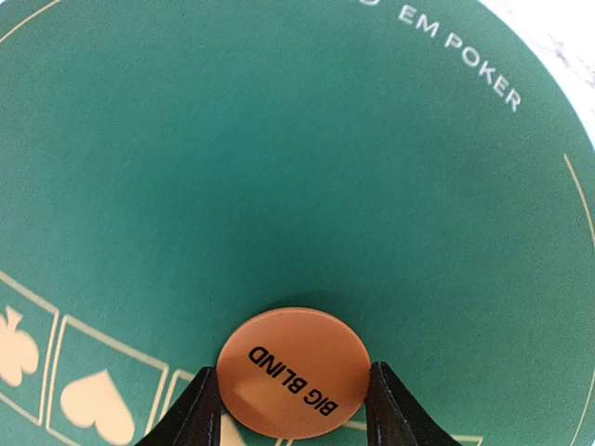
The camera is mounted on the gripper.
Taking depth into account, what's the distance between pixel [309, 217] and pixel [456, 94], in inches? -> Straight line: 3 inches.
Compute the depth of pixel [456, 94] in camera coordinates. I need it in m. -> The camera is 0.11 metres from pixel [456, 94].
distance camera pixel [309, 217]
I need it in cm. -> Its depth is about 10 centimetres.
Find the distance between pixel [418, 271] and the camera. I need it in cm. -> 11 centimetres or so.
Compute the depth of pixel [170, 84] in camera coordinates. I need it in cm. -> Pixel [170, 84] sits about 10 centimetres away.
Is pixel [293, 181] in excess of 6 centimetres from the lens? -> Yes
